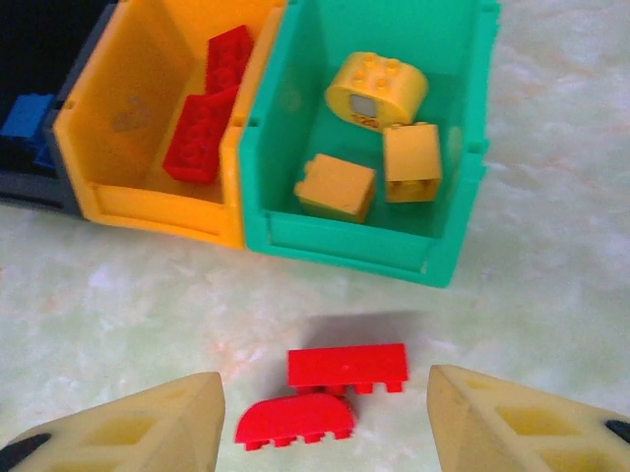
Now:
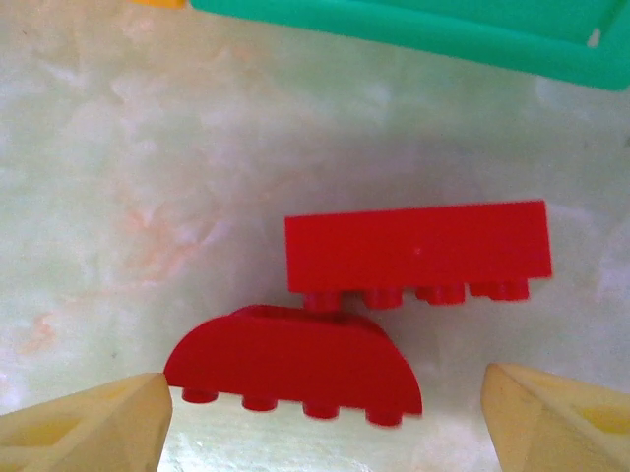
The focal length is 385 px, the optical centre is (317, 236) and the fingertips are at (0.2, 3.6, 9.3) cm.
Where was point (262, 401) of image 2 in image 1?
[283, 440]
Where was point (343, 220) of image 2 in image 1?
[313, 353]
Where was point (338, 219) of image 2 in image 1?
[311, 352]
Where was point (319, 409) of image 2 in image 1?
[310, 437]
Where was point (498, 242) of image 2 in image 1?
[383, 363]
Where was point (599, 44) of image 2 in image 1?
[426, 272]
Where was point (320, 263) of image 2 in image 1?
[302, 372]
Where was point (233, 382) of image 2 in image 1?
[267, 434]
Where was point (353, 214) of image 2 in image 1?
[318, 350]
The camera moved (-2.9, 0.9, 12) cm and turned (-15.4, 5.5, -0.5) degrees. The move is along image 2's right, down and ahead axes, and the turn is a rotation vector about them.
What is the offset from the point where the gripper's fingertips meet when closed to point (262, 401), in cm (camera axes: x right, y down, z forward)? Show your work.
Same point in image 1: (283, 440)
Lens distortion: small
Corrected for the turn = (283, 440) rotated by (15.4, -5.5, 0.5) degrees = (249, 323)
Shift in y = 323 - 401 = -78 px
Pixels from centre = 323 - 236 = 87 px
Depth = (focal length * move down - pixels from centre * move ahead) / shift = (385 * 0.9 - 87 * 12) / (-78) = (346.5 - 1044) / (-78) = -697.5 / (-78) = 8.9 cm
Right of the camera = (x - centre x) * depth / focal length = (262 - 317) * 8.9 / 385 = -1.3 cm
Down from the camera = (y - centre y) * depth / focal length = (401 - 236) * 8.9 / 385 = 3.8 cm
Offset = (right, down, depth) - fingertips = (-1.3, 3.8, 8.9) - (0.2, 3.6, 9.3) = (-1.5, 0.2, -0.4) cm
Between the fingers? yes
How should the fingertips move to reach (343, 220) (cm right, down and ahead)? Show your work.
Same point in image 1: (313, 353)
Lens distortion: small
Corrected for the turn = (313, 353) rotated by (15.4, -5.5, 0.5) degrees = (276, 246)
Shift in x = 276 - 343 = -67 px
Pixels from centre = 276 - 317 = -41 px
Depth = (focal length * move right - pixels from centre * move ahead) / shift = (385 * (-2.9) - (-41) * 12) / (-67) = (-1116.5 - (-492)) / (-67) = -624.5 / (-67) = 9.3 cm
Right of the camera = (x - centre x) * depth / focal length = (343 - 317) * 9.3 / 385 = 0.6 cm
Down from the camera = (y - centre y) * depth / focal length = (220 - 236) * 9.3 / 385 = -0.4 cm
Offset = (right, down, depth) - fingertips = (0.6, -0.4, 9.3) - (0.2, 3.6, 9.3) = (0.4, -4.0, 0.0) cm
Between the fingers? no
